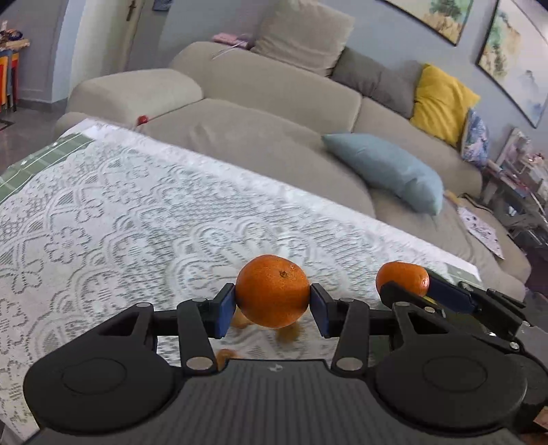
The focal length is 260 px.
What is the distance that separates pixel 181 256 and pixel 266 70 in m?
1.107

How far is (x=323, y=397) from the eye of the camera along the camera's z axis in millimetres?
49

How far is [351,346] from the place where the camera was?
68 millimetres

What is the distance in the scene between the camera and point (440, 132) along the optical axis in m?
1.149

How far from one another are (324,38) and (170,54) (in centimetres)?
88.2

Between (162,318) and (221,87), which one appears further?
(221,87)

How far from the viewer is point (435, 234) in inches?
27.25

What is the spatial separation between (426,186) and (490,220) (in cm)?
78.8

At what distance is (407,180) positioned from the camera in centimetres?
70.1

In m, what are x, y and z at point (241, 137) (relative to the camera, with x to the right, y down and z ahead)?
(-0.096, -0.259, 0.689)

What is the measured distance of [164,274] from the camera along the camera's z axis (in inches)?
10.89

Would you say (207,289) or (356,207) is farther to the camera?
(356,207)

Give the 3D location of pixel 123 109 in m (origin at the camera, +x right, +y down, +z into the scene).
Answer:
(-0.448, -0.351, 0.595)

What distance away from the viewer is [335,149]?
783 mm

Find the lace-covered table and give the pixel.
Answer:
[103, 212]

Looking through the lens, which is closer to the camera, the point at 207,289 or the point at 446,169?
the point at 207,289

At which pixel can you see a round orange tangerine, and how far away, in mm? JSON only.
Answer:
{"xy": [273, 290], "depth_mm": 134}

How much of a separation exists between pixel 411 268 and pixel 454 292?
4.2 cm

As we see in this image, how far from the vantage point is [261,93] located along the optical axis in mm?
1098
